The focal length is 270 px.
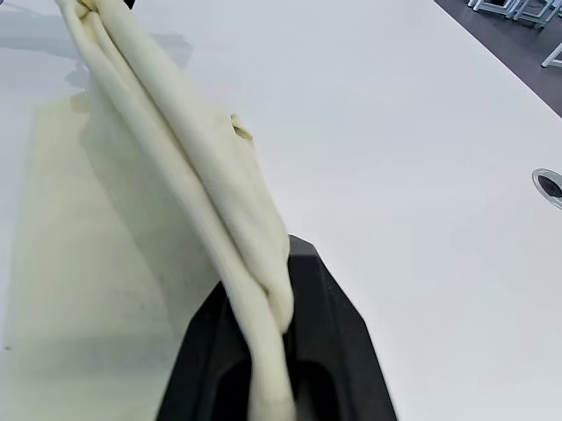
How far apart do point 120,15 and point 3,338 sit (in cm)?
14.5

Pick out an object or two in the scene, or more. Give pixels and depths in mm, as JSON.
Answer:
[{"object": "T-shirt", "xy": [193, 174], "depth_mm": 69}]

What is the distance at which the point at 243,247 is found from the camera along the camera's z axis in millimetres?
63

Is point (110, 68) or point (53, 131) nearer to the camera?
point (110, 68)

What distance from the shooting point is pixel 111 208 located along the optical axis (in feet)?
0.496

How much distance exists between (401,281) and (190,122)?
6.47 inches

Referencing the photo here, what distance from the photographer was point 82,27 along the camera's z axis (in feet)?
0.301

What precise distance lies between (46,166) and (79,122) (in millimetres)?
43

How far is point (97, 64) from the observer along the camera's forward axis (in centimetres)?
8.4

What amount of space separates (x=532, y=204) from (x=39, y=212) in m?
0.388

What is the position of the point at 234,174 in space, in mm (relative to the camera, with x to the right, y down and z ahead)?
(-12, -13, 67)

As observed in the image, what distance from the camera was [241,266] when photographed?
6.3 cm

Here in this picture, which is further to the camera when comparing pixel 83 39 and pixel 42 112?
pixel 42 112

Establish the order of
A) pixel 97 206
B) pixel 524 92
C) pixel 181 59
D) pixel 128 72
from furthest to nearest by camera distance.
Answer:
1. pixel 524 92
2. pixel 181 59
3. pixel 97 206
4. pixel 128 72

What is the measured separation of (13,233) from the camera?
143mm

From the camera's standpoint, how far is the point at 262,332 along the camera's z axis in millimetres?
57

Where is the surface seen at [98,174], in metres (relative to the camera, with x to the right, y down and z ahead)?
(-0.111, -0.030, 0.162)

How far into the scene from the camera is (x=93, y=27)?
9.1 centimetres
